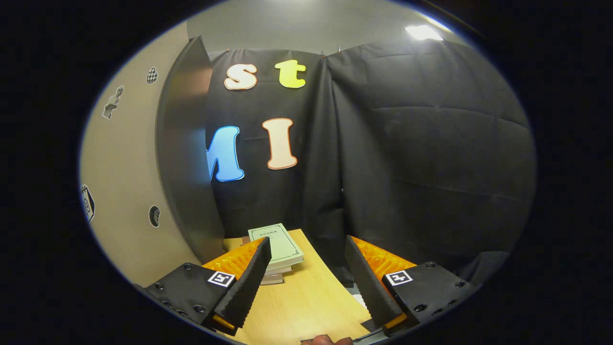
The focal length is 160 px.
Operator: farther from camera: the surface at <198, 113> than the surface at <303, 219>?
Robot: No
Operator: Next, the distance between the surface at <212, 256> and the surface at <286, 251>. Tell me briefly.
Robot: Best guess: 10.0 inches.
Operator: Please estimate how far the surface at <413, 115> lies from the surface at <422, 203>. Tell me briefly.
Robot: Close to 16.8 inches.
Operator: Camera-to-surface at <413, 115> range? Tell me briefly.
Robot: Somewhere near 19.5 inches.
